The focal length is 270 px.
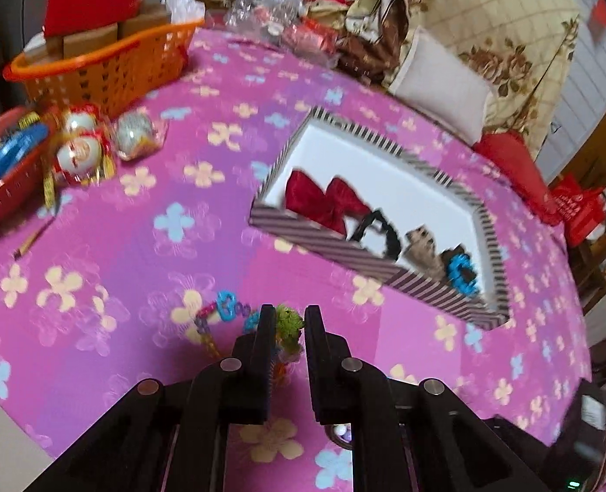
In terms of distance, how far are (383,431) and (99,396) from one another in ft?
0.613

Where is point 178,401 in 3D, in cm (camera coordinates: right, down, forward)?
(-3.4, 4.3, 6.0)

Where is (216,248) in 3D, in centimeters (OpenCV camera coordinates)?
(-7.4, 0.2, 22.3)

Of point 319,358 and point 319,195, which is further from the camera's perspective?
point 319,195

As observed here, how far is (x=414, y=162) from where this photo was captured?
1.235ft

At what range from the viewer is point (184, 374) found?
0.521 feet

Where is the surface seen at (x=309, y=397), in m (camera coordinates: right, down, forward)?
(0.006, 0.113, 0.179)

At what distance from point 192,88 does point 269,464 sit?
0.498 meters

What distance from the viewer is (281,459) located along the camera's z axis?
14.5cm

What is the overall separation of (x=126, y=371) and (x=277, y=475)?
0.129 m

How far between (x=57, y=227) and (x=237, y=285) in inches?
7.43

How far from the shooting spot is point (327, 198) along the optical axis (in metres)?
0.263

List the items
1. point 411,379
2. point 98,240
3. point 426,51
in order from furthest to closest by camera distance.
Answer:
point 426,51 → point 411,379 → point 98,240

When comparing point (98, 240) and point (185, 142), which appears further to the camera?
point (185, 142)

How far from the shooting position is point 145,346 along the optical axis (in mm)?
159

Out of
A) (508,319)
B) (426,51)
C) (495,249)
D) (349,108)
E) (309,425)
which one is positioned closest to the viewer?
(309,425)

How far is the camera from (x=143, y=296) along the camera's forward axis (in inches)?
7.02

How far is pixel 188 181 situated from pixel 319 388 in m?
0.246

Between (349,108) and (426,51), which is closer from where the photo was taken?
(349,108)

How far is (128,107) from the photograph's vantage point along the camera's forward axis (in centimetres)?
29.6

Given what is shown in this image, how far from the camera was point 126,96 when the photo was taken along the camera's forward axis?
28.0 centimetres

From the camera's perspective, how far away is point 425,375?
21.8 centimetres

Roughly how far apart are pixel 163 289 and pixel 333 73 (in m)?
0.688
